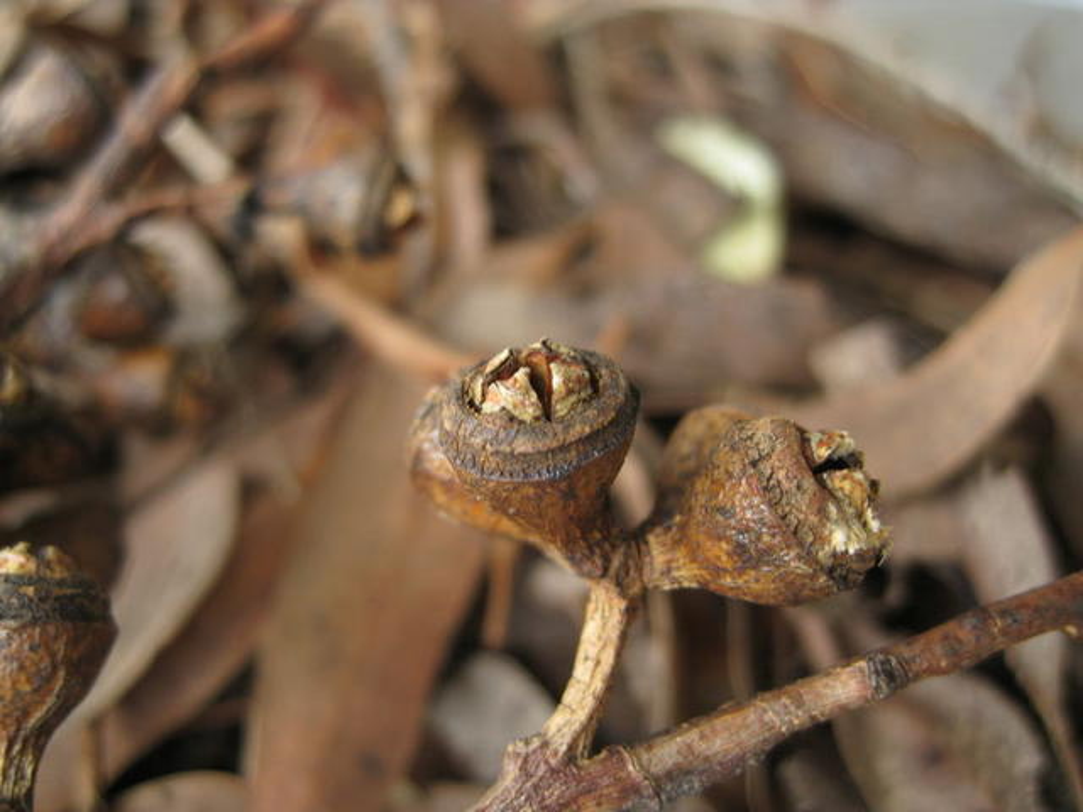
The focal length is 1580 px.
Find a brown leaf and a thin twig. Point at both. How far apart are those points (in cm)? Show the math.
Brown leaf: at (202, 643), depth ≈ 8.9 cm
Thin twig: at (384, 330), depth ≈ 9.9 cm
Gap across the image ≈ 2.1 cm
Depth gap = 9.9 - 8.9 = 1.0 cm
Total distance = √(gap across the image² + depth gap²) = √(2.1² + 1.0²) = 2.3 cm
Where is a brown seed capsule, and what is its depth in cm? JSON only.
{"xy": [762, 511], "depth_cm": 6.3}
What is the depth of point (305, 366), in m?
0.108
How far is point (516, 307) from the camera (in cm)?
10.4
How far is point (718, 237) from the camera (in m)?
0.109
